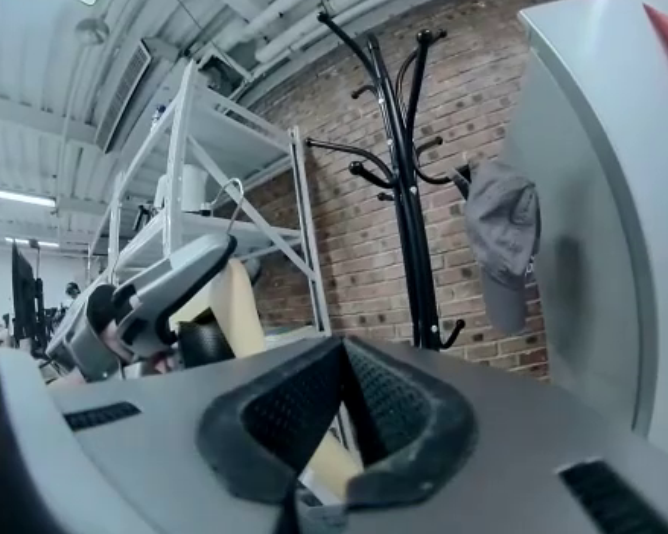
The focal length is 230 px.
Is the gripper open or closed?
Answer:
The gripper is partly open, with a gap between its dark textured fingers.
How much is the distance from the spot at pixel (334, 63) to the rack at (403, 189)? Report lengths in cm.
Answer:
120.2
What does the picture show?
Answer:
A gripper's view of a workshop-like room with a black coat stand holding a grey cap, metal shelving, a hanger and a brick wall.
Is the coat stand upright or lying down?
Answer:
Upright
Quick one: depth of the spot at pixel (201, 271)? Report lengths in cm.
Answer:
15.4
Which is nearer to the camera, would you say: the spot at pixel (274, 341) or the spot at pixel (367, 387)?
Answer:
spot at pixel (367, 387)
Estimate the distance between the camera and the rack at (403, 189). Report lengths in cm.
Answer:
38.6
